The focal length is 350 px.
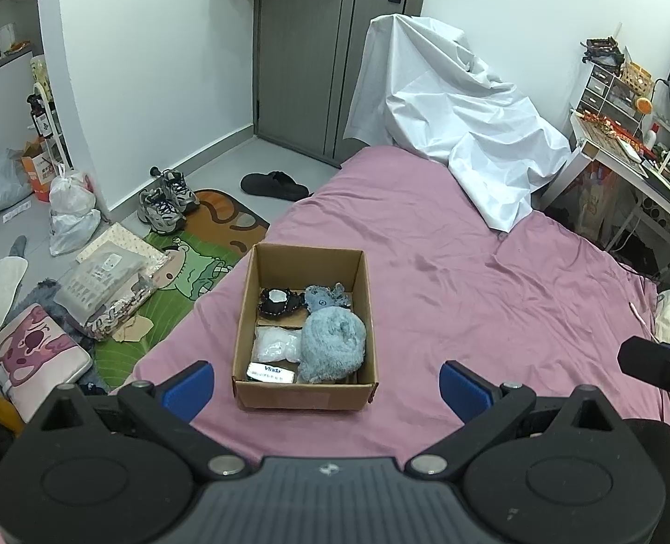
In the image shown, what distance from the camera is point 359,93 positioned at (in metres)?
0.878

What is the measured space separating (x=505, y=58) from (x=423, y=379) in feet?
3.395

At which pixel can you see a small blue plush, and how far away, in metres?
(324,296), 0.473 metres

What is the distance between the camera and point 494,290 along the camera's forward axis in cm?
53.3

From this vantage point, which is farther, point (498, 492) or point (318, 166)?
point (318, 166)

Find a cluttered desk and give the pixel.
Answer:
(633, 148)

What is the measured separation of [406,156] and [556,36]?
2.268ft

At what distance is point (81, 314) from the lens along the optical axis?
31.79 inches

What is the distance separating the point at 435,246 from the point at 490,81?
64.5 centimetres

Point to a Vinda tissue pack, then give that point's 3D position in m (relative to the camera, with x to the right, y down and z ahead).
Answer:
[270, 371], at (-0.066, 0.103, 0.344)

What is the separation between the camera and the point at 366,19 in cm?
101.8

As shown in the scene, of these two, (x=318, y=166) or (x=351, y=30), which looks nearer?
(x=351, y=30)

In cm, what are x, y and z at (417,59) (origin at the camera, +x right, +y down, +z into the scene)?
(21.7, -56.0, 76.5)

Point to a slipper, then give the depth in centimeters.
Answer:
[276, 185], 130.2 centimeters

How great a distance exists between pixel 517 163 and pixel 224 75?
122.3cm

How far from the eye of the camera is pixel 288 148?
1.616 metres

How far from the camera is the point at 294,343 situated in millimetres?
399

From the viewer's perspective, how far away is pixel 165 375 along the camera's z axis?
38.7 cm

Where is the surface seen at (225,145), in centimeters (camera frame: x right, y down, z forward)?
(-51.7, -60.6, 151.1)

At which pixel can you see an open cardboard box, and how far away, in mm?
[244, 324], 372 mm

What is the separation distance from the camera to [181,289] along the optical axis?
3.243 ft

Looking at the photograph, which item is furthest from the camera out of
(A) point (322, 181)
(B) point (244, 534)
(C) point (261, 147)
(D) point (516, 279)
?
(C) point (261, 147)

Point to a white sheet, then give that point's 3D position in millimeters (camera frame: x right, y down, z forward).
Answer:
(461, 120), at (343, -411, 826)
